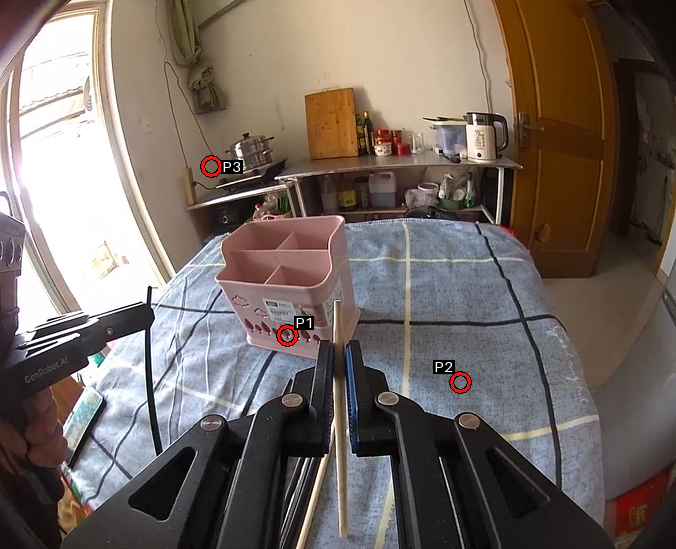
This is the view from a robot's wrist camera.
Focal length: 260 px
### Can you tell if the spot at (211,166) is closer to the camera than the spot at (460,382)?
no

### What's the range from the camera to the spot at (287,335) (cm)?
31.1 centimetres

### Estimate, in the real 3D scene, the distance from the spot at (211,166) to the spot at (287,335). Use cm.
168.4 centimetres

